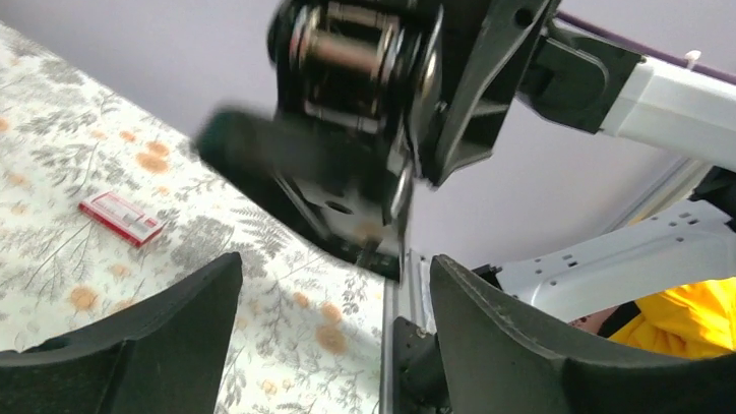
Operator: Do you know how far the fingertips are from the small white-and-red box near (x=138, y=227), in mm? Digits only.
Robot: 335
